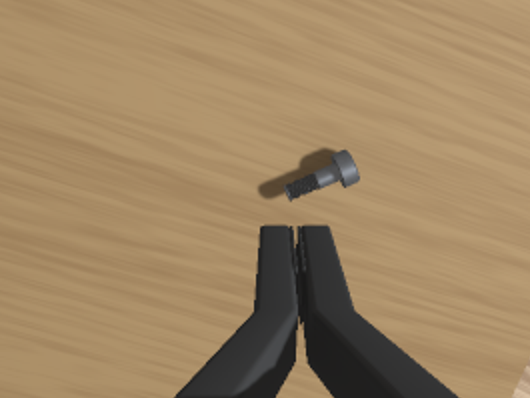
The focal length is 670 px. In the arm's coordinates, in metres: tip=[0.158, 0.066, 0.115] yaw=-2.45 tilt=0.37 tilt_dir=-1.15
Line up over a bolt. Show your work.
Bolt: at (327, 177)
Spot straight below the gripper: (240, 161)
Offset right in the picture ≈ 0.035 m
Offset up in the picture ≈ -0.005 m
Picture right, in the arm's axes = (cos(yaw), sin(yaw)) = (cos(-2.45), sin(-2.45)) = (-0.770, -0.638)
Picture up, in the arm's axes = (-sin(yaw), cos(yaw)) = (0.638, -0.770)
Move = offset right × picture right + offset up × picture up = 0.035 × (-0.770, -0.638) + (-0.005) × (0.638, -0.770) = (-0.030, -0.018) m
Target = tip + move = (0.158, 0.066) + (-0.030, -0.018) = (0.128, 0.048) m
Length of the move = √((-0.030)² + (-0.018)²) = 0.035 m
Already lined up (within 0.02 m)? 0.035 ≥ 0.02, so no
